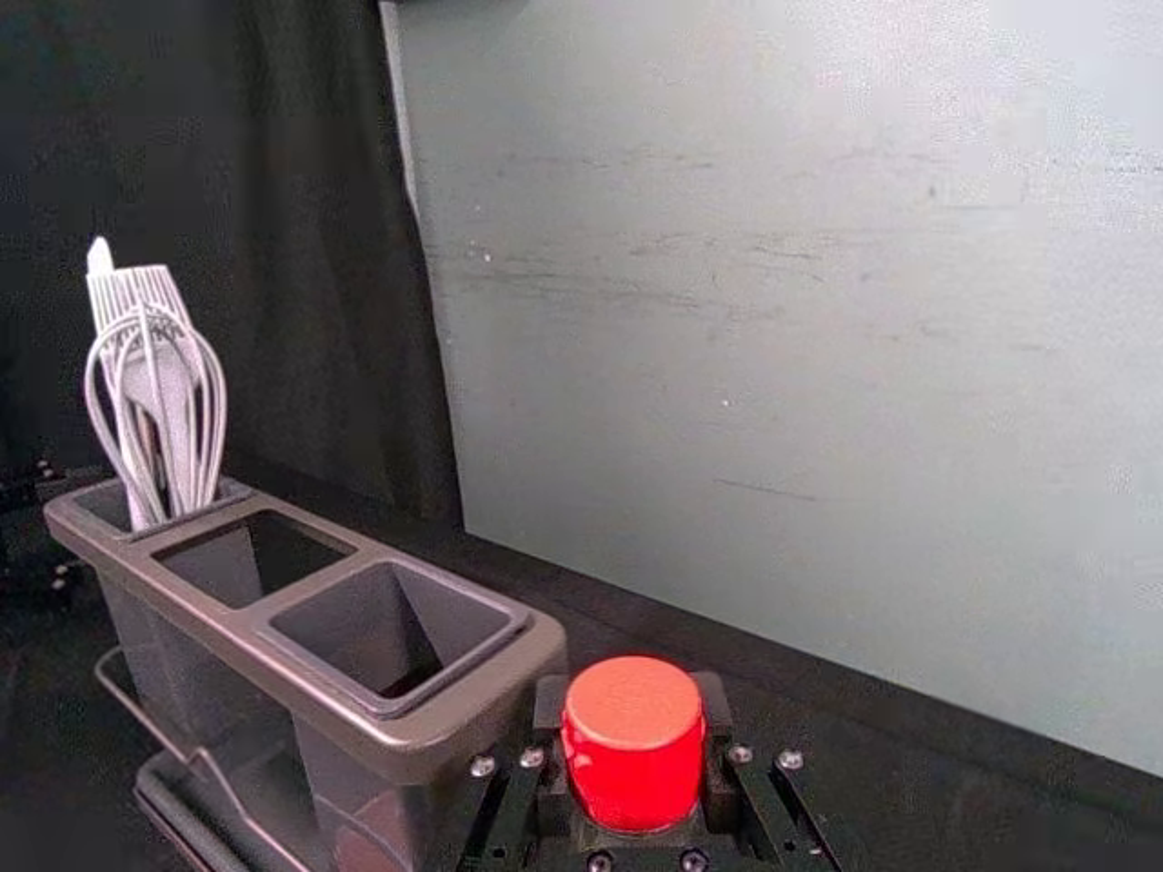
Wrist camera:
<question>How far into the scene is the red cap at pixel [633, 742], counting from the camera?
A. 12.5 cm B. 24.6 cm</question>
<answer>A.</answer>
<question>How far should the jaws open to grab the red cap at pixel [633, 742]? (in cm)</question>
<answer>2.6 cm</answer>
